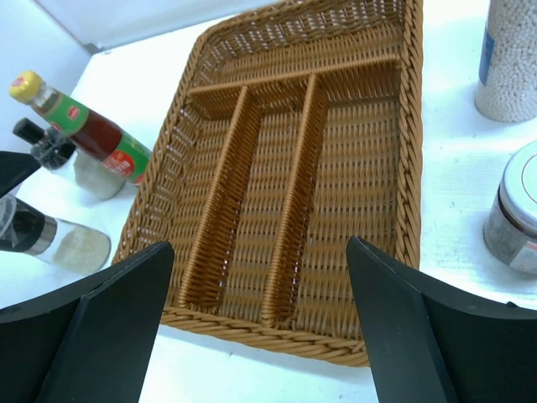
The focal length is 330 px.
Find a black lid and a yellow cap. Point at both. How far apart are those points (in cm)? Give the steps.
Black lid: at (25, 129), depth: about 39.4 cm
Yellow cap: at (25, 87), depth: about 31.9 cm
Offset across the image: about 6.1 cm
Depth offset = 39.4 - 31.9 = 7.5 cm
Straight-line distance = sqrt(offset across the image^2 + depth offset^2) = sqrt(6.1^2 + 7.5^2) = 9.7 cm
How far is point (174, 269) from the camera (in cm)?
37.5
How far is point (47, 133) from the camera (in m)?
0.413
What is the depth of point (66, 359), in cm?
7.3
